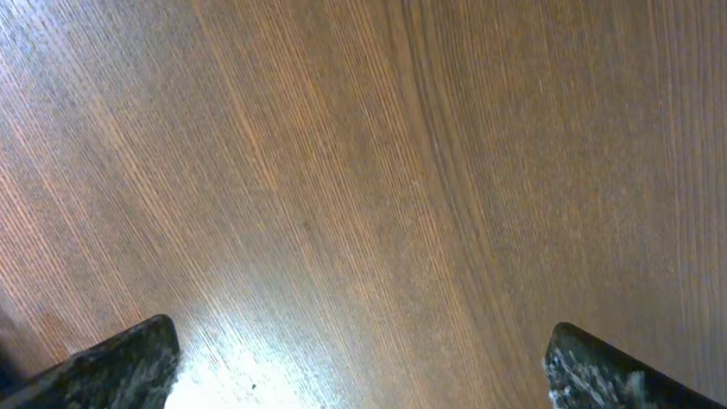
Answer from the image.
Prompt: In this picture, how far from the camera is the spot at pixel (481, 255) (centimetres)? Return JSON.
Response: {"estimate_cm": 28.0}

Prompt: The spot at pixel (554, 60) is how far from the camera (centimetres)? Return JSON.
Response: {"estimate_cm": 24.9}

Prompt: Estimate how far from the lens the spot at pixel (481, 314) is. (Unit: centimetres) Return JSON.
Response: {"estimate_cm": 29.4}

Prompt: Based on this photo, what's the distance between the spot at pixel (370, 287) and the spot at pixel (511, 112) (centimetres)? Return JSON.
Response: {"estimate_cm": 15.5}

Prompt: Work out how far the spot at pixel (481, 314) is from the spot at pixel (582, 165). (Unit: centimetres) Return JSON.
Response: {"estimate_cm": 13.2}

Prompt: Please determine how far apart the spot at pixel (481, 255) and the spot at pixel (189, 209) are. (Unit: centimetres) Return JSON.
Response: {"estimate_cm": 20.4}

